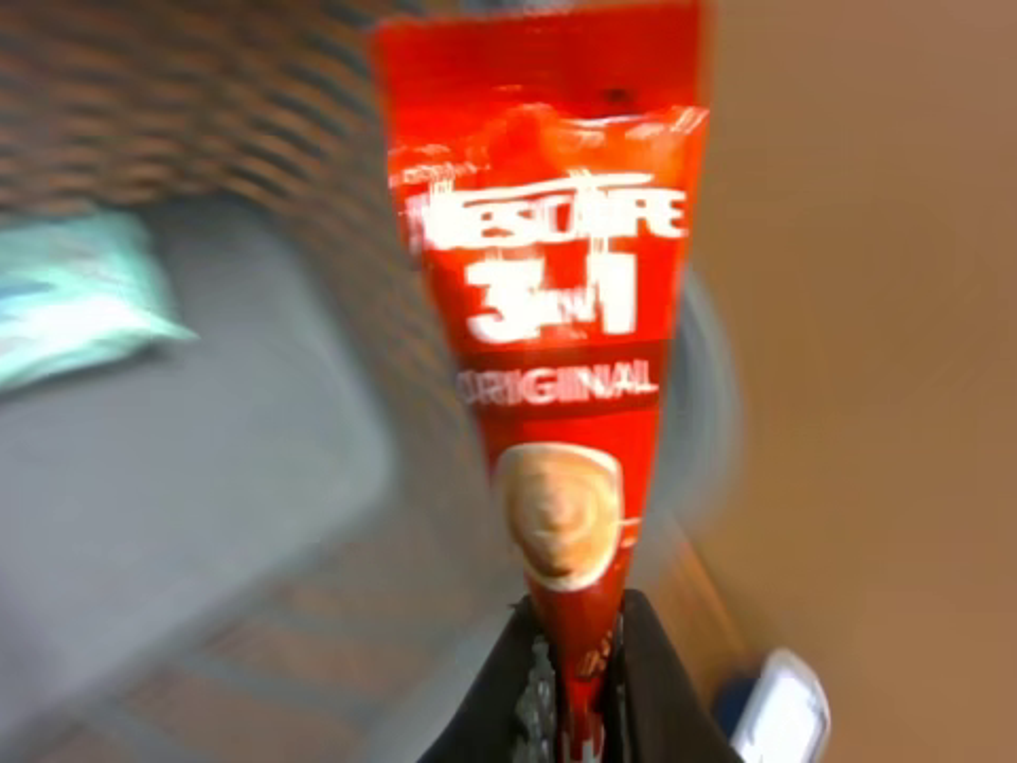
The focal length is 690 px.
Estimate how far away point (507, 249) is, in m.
0.072
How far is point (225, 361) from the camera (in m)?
0.403
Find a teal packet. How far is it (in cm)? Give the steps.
Position in the image: (43, 299)
Edges: (6, 229), (52, 376)
Span in pixels = √((52 − 6)² + (376 − 229)²) = 154 px
True span ≈ 7.6 cm
Depth = focal length × true span ÷ span in pixels = 690 × 7.6 ÷ 154 = 34.1 cm
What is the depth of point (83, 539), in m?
0.336
